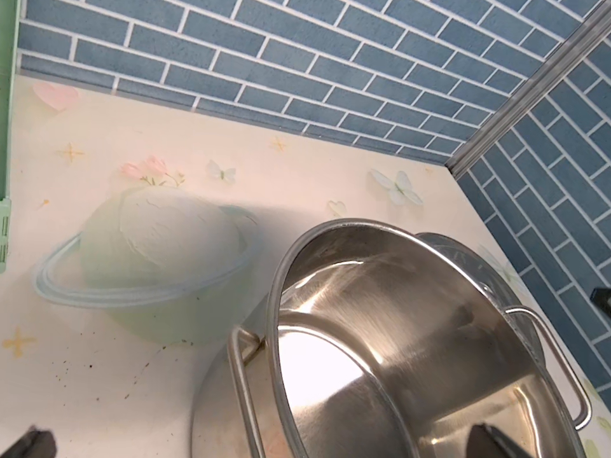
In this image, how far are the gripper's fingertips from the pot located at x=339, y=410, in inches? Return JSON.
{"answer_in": 14.7}

